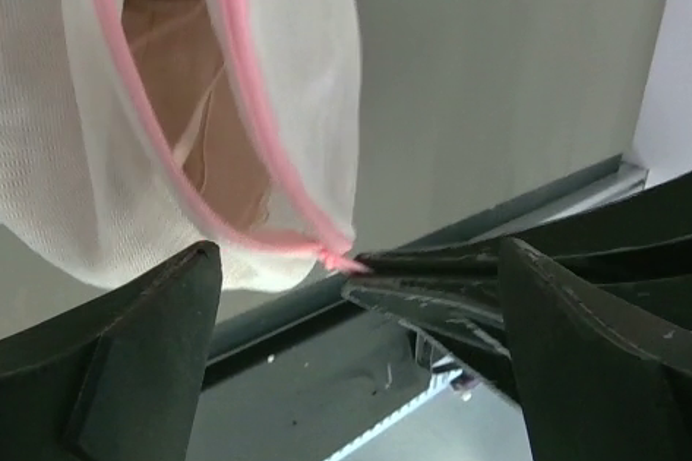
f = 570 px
### If you cut the picture in two and binned the half with the part of the laundry bag at pixel <119, 69>, which half, right or left, did you bin?
Left.

### Suppose the image is cut in two down the middle and only the right piece is saved. Is the part of the laundry bag at pixel <119, 69> in the saved piece?
No.

